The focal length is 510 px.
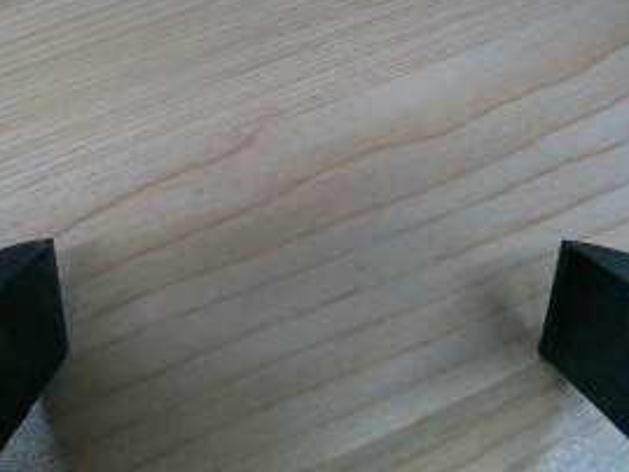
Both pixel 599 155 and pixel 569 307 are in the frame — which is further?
pixel 599 155

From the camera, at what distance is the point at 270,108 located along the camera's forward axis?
14.9 centimetres

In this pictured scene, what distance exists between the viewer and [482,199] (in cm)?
14.9

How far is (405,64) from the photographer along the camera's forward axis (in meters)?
0.160

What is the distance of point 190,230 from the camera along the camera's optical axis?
135 mm

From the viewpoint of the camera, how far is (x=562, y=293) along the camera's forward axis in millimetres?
97

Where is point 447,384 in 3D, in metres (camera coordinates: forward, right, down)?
(0.131, 0.032, 0.037)

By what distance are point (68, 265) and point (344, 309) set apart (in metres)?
0.074

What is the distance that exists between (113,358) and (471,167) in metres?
0.111

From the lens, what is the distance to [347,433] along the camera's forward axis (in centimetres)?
12.4

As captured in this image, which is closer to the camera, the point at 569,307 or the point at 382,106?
the point at 569,307

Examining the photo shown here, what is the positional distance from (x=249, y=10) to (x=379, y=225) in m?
0.080

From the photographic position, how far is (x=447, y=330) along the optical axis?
0.136 m

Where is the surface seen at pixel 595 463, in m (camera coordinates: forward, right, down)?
(0.129, 0.066, 0.054)

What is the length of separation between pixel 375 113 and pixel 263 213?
46mm

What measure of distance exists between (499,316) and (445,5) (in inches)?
3.93

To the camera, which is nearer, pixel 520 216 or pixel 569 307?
pixel 569 307

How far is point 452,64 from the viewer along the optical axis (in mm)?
162

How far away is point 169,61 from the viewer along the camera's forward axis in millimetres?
150

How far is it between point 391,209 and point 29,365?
0.326ft

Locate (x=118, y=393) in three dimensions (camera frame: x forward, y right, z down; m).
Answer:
(0.119, -0.048, 0.039)
